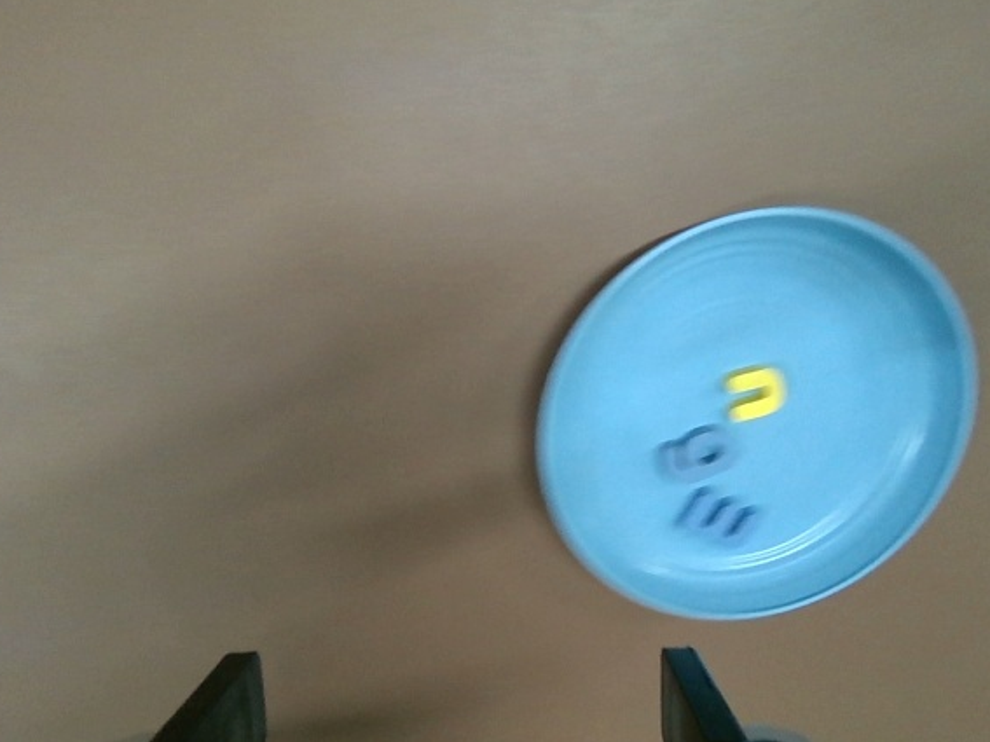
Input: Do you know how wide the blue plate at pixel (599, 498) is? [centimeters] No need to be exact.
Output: Just about 20 centimeters.
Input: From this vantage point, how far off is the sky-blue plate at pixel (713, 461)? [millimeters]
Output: Approximately 328 millimeters.
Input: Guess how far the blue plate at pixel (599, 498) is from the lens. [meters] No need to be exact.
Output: It's 0.33 meters away.
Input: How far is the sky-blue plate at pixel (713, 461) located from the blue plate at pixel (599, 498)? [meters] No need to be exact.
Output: Somewhere around 0.06 meters.
